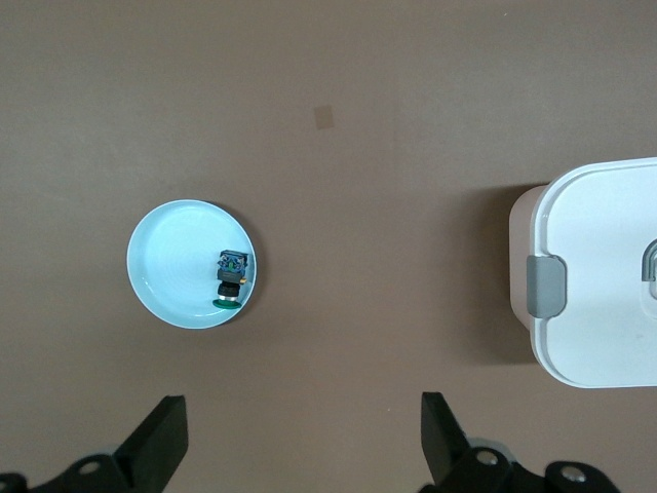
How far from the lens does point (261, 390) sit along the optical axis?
60.6 centimetres

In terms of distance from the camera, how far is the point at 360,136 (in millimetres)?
541

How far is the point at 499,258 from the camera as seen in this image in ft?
1.827

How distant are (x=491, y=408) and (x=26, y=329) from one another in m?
0.721

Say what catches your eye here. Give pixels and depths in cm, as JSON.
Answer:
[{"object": "box", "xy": [606, 278], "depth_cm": 41.1}, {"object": "component", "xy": [233, 278], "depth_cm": 54.7}]

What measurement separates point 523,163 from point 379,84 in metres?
0.221

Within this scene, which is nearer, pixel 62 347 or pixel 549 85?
pixel 549 85

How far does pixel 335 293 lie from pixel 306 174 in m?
0.174

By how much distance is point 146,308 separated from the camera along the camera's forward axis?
59.6 centimetres

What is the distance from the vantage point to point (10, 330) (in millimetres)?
612

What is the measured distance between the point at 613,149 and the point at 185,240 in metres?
0.602

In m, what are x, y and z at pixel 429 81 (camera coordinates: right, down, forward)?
(0.130, -0.225, 0.526)

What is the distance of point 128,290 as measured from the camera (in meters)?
0.592

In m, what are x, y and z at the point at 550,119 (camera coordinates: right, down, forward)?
(0.292, -0.175, 0.525)

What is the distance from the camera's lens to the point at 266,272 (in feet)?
1.893

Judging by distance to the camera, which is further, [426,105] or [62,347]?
[62,347]

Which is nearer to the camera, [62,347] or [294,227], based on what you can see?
[294,227]

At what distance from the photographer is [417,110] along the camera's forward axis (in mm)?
532
